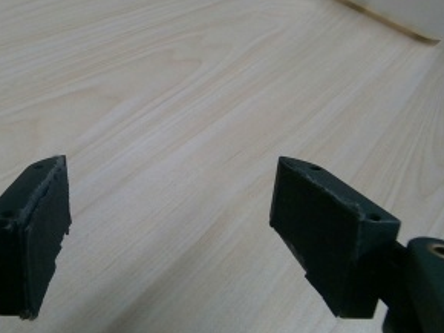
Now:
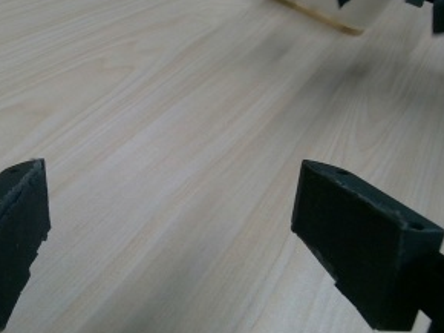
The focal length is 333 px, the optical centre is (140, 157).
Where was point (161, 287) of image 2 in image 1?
[236, 282]
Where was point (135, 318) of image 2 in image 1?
[211, 309]
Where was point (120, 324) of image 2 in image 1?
[197, 313]
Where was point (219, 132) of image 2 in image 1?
[290, 133]
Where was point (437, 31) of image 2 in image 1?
moved
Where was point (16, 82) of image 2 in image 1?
[88, 65]
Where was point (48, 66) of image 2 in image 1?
[119, 53]
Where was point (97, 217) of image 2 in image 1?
[171, 205]
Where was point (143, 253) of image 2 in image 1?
[217, 246]
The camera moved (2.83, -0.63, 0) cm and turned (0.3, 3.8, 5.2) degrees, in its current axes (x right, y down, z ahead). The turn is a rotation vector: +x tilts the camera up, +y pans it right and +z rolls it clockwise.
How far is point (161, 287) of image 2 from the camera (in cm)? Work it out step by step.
Same point in image 1: (236, 282)
Lens distortion: small
Corrected for the turn = (236, 282) rotated by (-0.3, -3.8, -5.2) degrees = (223, 274)
Parallax in x = 223 − 161 = 62 px
Pixels from centre = 223 − 140 = 83 px
Depth = (focal length × move right − pixels from centre × move ahead) ÷ parallax = (333 × 2.83 − 83 × 0) ÷ 62 = (942.39 − 0) ÷ 62 = 942.39 ÷ 62 = 15.2 cm
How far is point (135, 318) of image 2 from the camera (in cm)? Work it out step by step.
Same point in image 1: (211, 309)
Lens distortion: small
Corrected for the turn = (211, 309) rotated by (-0.3, -3.8, -5.2) degrees = (202, 303)
Parallax in x = 202 − 135 = 67 px
Pixels from centre = 202 − 140 = 62 px
Depth = (focal length × move right − pixels from centre × move ahead) ÷ parallax = (333 × 2.83 − 62 × 0) ÷ 67 = (942.39 − 0) ÷ 67 = 942.39 ÷ 67 = 14.1 cm
